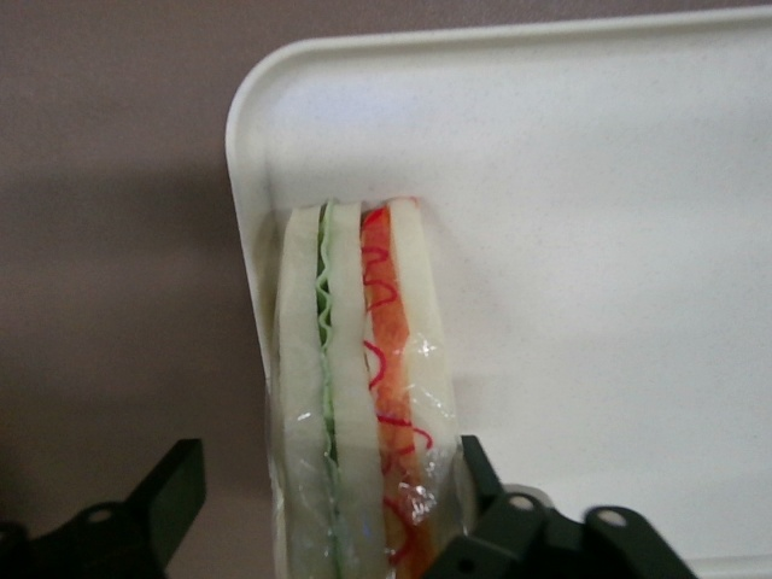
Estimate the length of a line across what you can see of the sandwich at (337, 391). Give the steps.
True size ≈ 5.5 cm
Endpoints: (273, 395), (451, 385)
Apparent size = √((451 − 273)² + (395 − 385)²) = 178 px
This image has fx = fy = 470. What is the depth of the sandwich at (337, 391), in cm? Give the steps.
Distance from the camera = focal length × true size ÷ apparent size = 470 × 5.5 ÷ 178 = 14.5 cm
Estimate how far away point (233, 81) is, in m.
0.17
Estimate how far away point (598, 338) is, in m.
0.20
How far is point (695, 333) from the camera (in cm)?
19.9
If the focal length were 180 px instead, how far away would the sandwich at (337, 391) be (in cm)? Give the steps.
Distance from the camera = focal length × true size ÷ apparent size = 180 × 5.5 ÷ 178 = 5.6 cm
